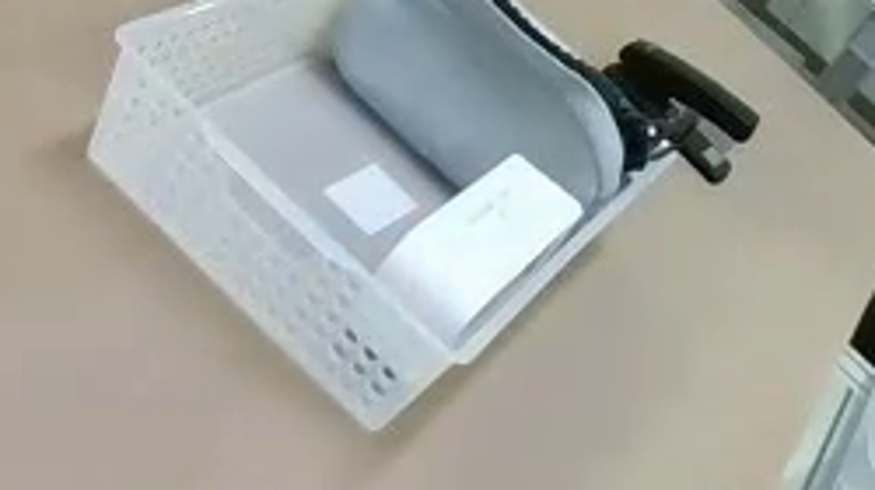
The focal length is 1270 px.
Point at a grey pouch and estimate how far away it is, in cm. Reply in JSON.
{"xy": [439, 54], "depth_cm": 70.4}
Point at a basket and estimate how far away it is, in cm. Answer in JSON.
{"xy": [239, 71], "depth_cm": 68.3}
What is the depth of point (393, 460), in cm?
57.4
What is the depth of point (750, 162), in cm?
95.5
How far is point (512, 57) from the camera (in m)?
0.688
